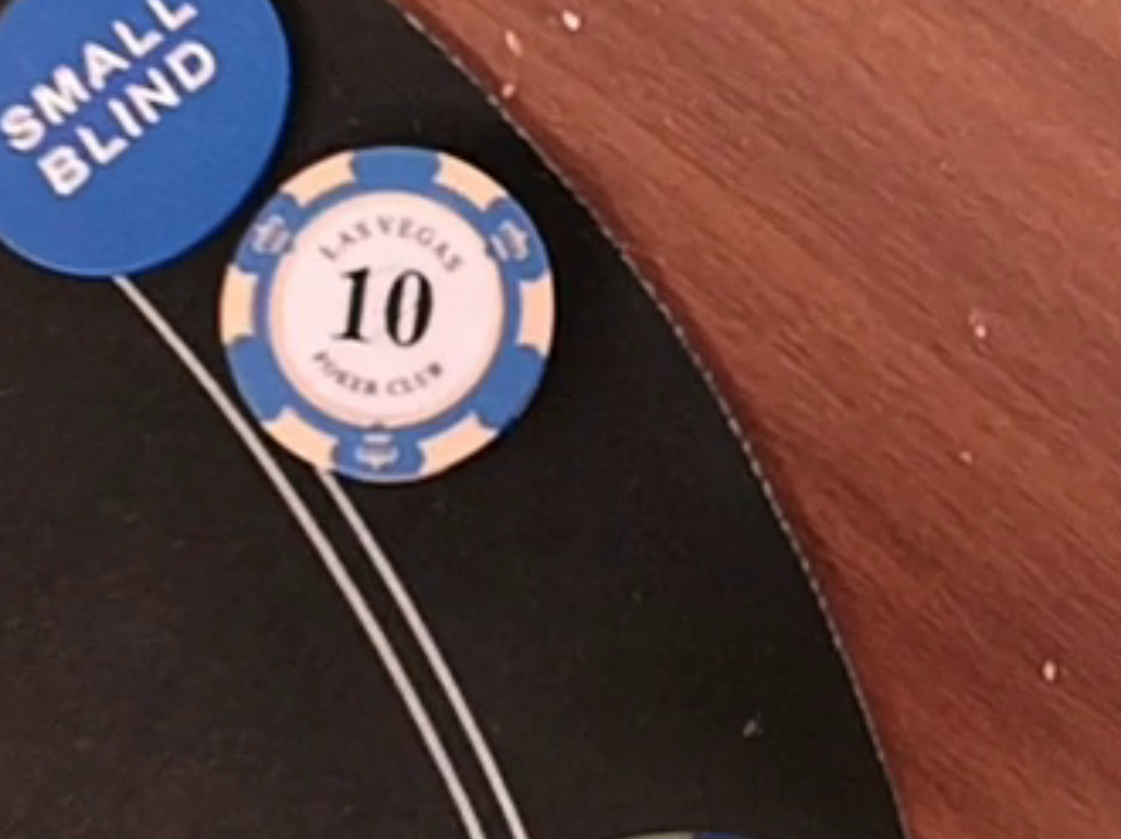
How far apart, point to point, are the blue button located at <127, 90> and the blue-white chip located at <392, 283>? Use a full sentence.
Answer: The blue-white chip located at <392, 283> lies at a distance from the blue button located at <127, 90> of about 4.9 centimetres.
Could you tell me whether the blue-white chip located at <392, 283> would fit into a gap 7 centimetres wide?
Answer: Yep
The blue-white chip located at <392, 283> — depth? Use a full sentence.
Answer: The blue-white chip located at <392, 283> is at a depth of 13.3 centimetres.
